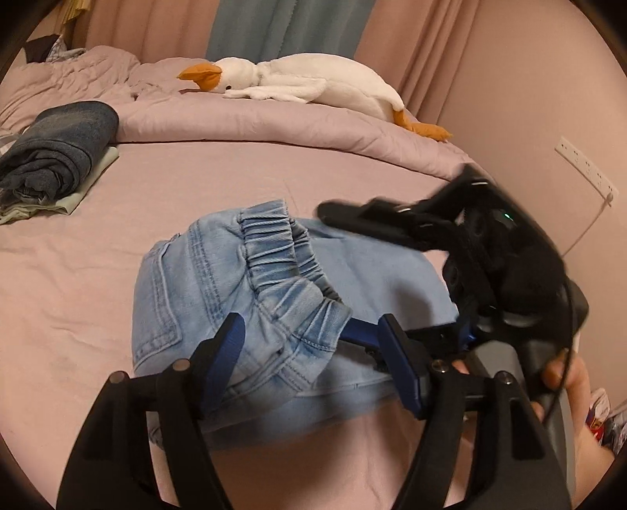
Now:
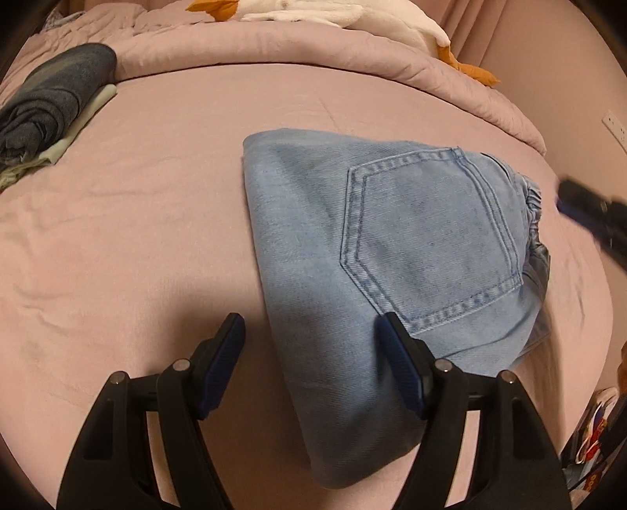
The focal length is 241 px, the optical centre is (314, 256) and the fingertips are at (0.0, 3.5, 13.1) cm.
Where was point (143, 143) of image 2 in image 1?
[150, 213]
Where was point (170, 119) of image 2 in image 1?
[169, 193]
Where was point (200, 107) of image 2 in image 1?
[191, 185]
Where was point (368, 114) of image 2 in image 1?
[320, 192]
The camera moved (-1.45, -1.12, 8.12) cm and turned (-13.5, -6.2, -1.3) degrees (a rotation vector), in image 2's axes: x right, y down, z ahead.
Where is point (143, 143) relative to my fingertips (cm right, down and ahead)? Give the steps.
Match in image 1: (150, 213)
Lens distortion: too large to triangulate
Depth ≈ 16.3 cm
Right of the camera ≈ -15.8 cm
Down from the camera ≈ -10.4 cm
From the fingertips = (right, down, depth) − fingertips = (-15.8, -10.4, 16.3) − (0.0, 3.5, 13.1) = (-15.8, -13.9, 3.2) cm
Is that point where the fingertips would close? no
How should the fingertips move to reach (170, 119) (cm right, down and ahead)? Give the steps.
Match in image 1: (169, 193)
Lens distortion: too large to triangulate
Depth ≈ 18.6 cm
Right of the camera ≈ -14.8 cm
Down from the camera ≈ -14.1 cm
From the fingertips = (right, down, depth) − fingertips = (-14.8, -14.1, 18.6) − (0.0, 3.5, 13.1) = (-14.8, -17.6, 5.5) cm
Is that point where the fingertips would close? no
